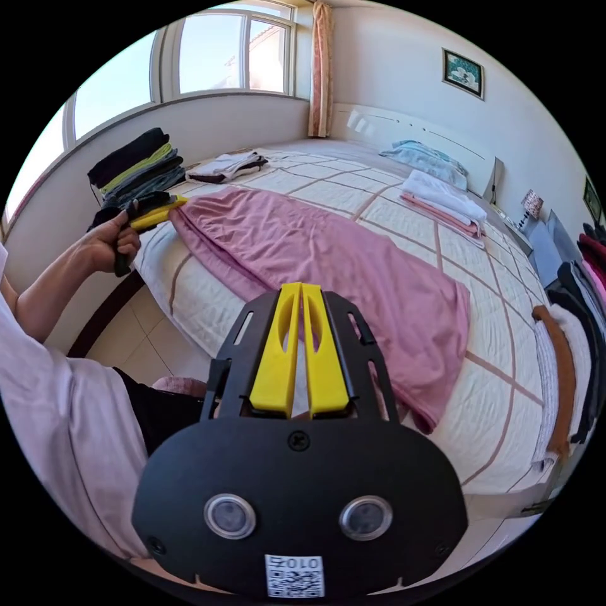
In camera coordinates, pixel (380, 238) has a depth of 26.7 cm.
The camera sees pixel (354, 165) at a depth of 74.4 cm.
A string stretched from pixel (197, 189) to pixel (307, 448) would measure 79.0 cm.
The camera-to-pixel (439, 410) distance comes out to 14.7 cm.
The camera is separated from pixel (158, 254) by 31.4 cm.
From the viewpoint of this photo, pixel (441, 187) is 43.3 cm away.
